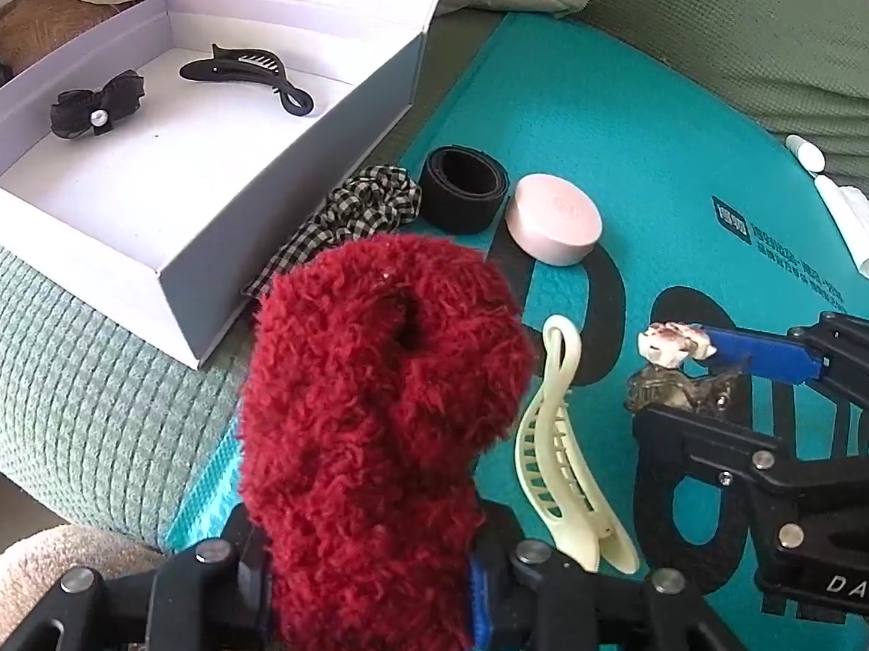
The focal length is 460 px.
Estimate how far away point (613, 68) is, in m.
0.384
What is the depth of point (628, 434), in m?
0.183
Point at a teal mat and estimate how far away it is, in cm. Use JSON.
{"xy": [643, 140], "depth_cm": 31.3}
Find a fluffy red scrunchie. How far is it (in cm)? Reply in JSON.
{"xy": [380, 432], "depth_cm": 8.8}
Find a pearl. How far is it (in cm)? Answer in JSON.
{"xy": [99, 119], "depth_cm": 23.4}
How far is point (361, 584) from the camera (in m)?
0.071
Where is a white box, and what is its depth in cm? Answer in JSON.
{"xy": [199, 169], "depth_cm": 23.5}
